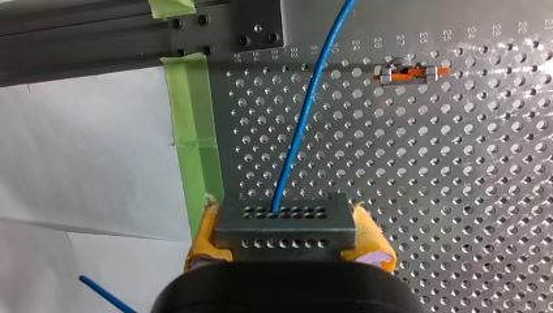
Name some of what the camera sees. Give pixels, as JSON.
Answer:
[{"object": "grey perforated connector block", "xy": [284, 222]}]

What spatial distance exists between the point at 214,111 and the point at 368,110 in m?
0.163

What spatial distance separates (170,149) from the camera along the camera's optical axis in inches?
17.80

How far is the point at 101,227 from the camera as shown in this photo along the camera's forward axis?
51.4cm

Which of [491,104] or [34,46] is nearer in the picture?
[491,104]

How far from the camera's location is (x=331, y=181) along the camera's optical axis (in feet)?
1.355

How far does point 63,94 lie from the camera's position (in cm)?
47.1

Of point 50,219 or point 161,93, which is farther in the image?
point 50,219

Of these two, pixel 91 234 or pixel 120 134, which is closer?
pixel 120 134

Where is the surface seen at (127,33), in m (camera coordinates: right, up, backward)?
(-0.166, 0.148, -0.434)

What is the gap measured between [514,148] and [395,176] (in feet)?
0.353

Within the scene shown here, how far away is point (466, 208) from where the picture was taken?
0.386 m

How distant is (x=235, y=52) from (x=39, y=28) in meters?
0.248

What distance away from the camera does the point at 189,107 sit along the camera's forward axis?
0.432 metres

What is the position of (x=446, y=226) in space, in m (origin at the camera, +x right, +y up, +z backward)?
(0.169, -0.059, -0.396)

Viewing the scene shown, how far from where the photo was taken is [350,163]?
0.407m

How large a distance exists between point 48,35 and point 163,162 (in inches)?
7.91

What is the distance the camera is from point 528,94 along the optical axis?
1.142ft
